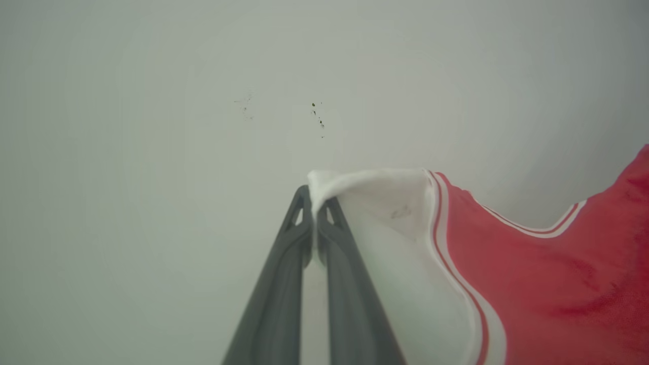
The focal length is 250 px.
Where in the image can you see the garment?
(557, 289)

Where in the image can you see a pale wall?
(152, 127)

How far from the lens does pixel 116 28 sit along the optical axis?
331mm
